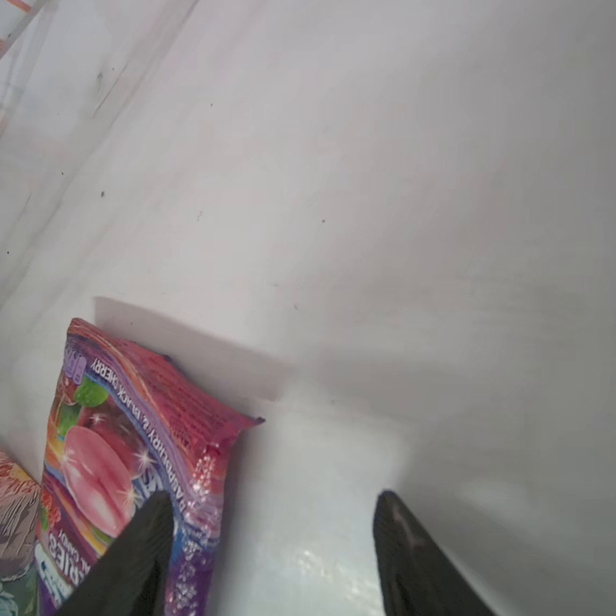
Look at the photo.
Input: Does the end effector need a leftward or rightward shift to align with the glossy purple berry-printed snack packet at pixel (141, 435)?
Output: From the hand's current position, the glossy purple berry-printed snack packet at pixel (141, 435) is to the left.
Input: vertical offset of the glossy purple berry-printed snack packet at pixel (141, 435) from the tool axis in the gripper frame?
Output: The up/down offset of the glossy purple berry-printed snack packet at pixel (141, 435) from the tool axis, in the end effector's frame, is 0.8 inches down.
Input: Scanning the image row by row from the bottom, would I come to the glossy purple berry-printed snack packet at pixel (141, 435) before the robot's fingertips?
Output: No.
